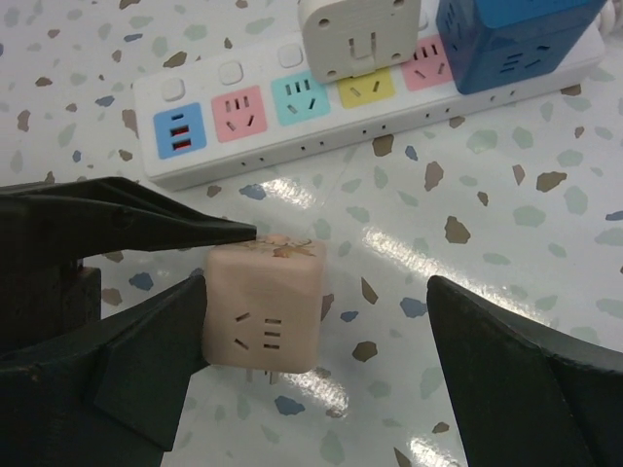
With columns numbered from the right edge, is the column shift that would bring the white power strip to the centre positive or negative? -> negative
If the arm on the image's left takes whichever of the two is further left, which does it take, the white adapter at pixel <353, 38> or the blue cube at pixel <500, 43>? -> the white adapter
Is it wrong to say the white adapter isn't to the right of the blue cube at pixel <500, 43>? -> no
